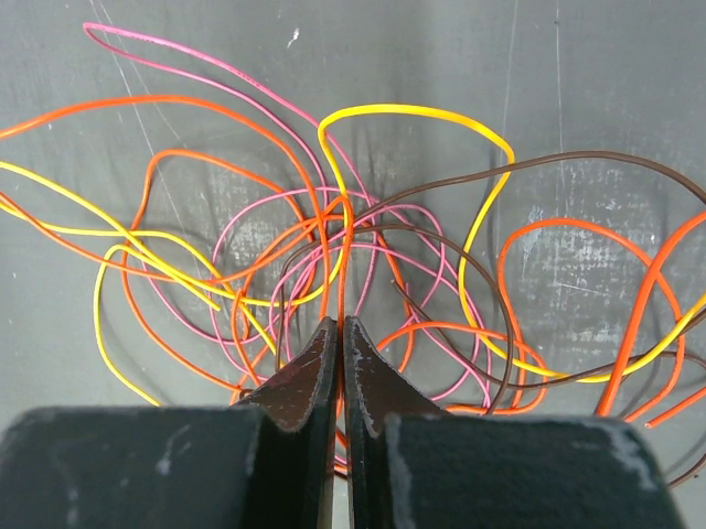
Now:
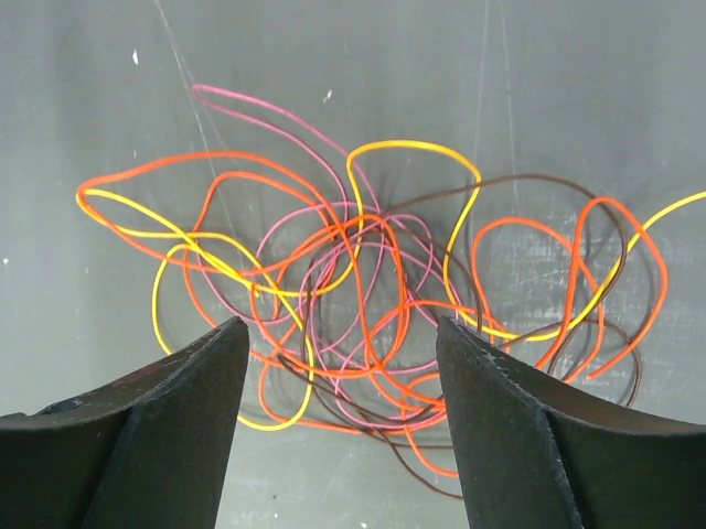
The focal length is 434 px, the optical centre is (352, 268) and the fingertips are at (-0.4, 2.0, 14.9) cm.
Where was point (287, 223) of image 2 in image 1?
[249, 216]
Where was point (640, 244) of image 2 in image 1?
out of view
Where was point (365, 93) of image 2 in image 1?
[346, 30]
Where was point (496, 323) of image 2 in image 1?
[530, 351]
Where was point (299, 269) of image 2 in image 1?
[269, 276]
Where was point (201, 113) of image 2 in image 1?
[126, 68]
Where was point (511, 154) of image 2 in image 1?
[557, 117]
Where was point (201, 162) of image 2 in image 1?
[133, 135]
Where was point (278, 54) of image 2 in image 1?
out of view
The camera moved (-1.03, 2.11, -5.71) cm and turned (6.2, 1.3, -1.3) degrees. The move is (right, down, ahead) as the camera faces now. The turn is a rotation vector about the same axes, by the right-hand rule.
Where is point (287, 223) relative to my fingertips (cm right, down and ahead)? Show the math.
Match in image 1: (249, 216)
Lens distortion: small
With the camera's turn undone = (249, 216) rotated by (-6.2, -1.3, 1.3) degrees = (240, 261)
Disparity in x = 240 - 287 = -47 px
Pixels from centre = 240 - 352 = -112 px
Depth = (focal length * move right - pixels from centre * move ahead) / disparity = (434 * (-1.03) - (-112) * (-5.71)) / (-47) = (-447.02 - 639.52) / (-47) = -1086.54 / (-47) = 23.1 cm
Right of the camera = (x - centre x) * depth / focal length = (287 - 352) * 23.1 / 434 = -3.5 cm
Down from the camera = (y - centre y) * depth / focal length = (223 - 268) * 23.1 / 434 = -2.4 cm
From the fingertips = (right, down, depth) - fingertips = (-3.5, -2.4, 23.1) - (-0.4, 2.0, 14.9) = (-3.1, -4.4, 8.2) cm
Between the fingers? no
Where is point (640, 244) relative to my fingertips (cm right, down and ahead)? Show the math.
Match in image 1: out of view, so can't triangulate
Depth ~ 19.5 cm
Right of the camera ~ 13.1 cm
Down from the camera ~ -1.1 cm
From the fingertips = (right, down, depth) - fingertips = (13.1, -1.1, 19.5) - (-0.4, 2.0, 14.9) = (13.5, -3.1, 4.6) cm
Between the fingers? no
